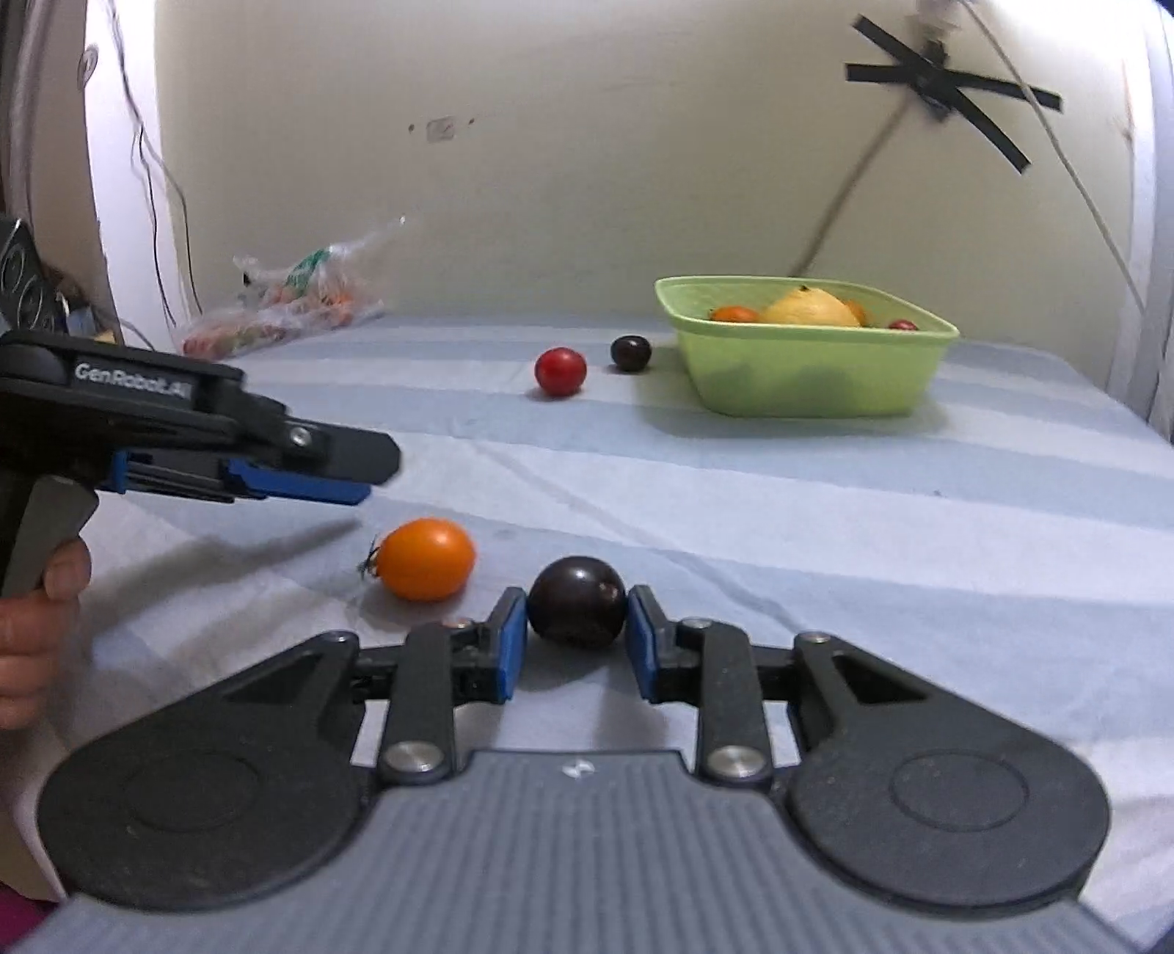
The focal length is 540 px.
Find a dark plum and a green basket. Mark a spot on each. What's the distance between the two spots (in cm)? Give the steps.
Dark plum: pixel (578, 611), depth ≈ 12.4 cm
Green basket: pixel (806, 375), depth ≈ 24.3 cm
Gap in the image plane ≈ 13.7 cm
Depth gap = 24.3 − 12.4 = 11.9 cm
Straight-line distance = √(gap in the image plane² + depth gap²) = √(13.7² + 11.9²) = 18.1 cm
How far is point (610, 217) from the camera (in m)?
0.482
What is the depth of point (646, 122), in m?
0.423
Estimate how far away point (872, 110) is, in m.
0.343
